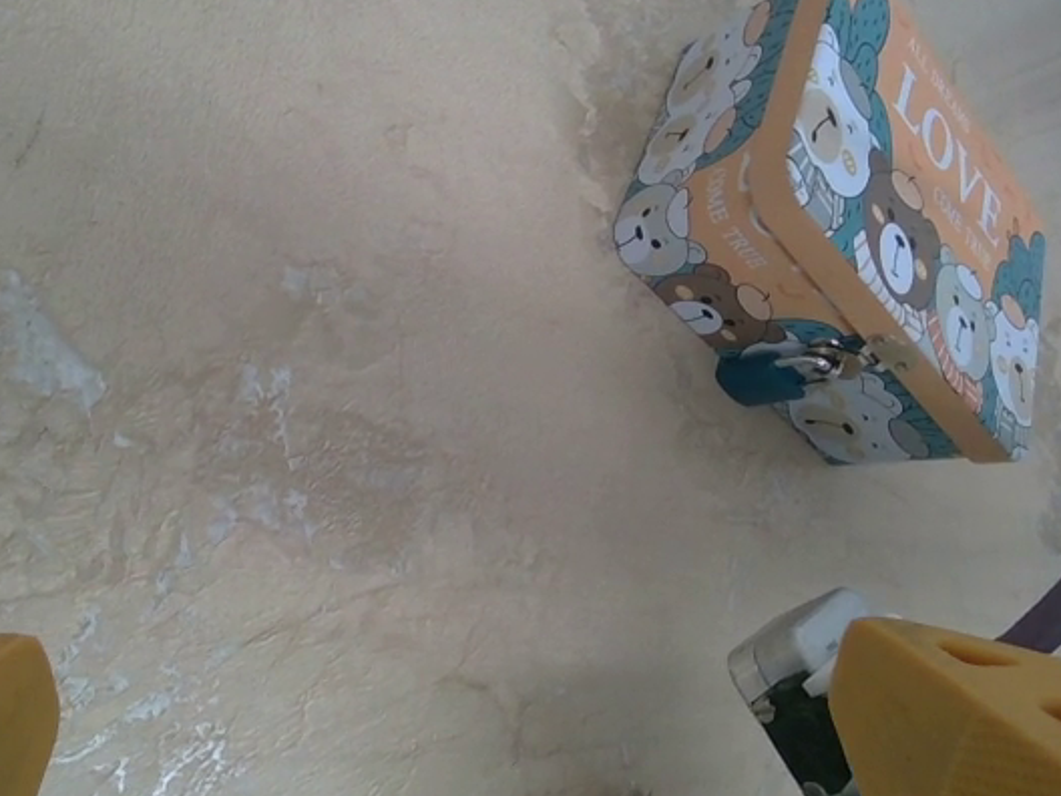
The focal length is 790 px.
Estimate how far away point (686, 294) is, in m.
0.294
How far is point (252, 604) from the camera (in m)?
0.198
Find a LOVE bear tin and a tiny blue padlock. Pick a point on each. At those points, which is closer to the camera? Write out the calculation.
LOVE bear tin: at (879, 200), depth ≈ 26.3 cm
Tiny blue padlock: at (772, 372), depth ≈ 30.3 cm
Compare the depths: 26.3 < 30.3
Closer: LOVE bear tin
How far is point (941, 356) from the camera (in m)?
0.271
